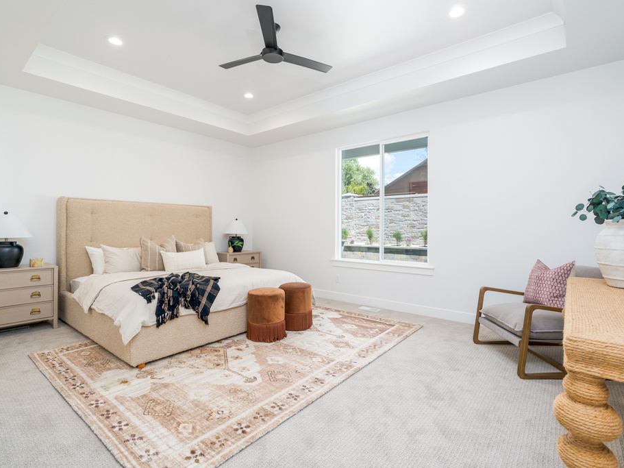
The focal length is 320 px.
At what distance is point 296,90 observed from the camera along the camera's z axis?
4.31 m

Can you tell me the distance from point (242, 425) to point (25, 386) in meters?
1.67

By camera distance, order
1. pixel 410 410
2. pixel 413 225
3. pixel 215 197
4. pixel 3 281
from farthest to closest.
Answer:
pixel 215 197 > pixel 413 225 > pixel 3 281 > pixel 410 410

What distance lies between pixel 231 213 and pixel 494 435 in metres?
4.96

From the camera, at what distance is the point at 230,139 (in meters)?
5.56

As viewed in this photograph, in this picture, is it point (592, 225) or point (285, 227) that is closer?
point (592, 225)

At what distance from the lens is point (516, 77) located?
326 centimetres

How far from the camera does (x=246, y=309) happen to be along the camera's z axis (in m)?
3.36

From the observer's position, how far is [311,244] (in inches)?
208

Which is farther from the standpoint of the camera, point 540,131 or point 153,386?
point 540,131

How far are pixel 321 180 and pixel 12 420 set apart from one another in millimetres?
4210

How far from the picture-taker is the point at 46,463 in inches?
60.6

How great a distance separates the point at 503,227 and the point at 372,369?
2201 mm

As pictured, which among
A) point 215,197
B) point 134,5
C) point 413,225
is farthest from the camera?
point 215,197

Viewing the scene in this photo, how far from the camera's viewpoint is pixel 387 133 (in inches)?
175

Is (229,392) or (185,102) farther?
(185,102)

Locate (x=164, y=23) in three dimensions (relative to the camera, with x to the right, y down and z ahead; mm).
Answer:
(-1318, -1876, 2897)

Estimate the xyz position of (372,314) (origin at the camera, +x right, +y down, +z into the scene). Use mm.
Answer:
(779, 1032, 4162)

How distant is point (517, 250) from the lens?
11.3 ft

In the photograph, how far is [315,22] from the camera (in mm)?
2867

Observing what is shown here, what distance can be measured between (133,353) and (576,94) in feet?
15.1

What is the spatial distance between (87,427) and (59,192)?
3.17m

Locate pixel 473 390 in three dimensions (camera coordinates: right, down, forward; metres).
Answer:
(1.12, 1.08, 2.24)
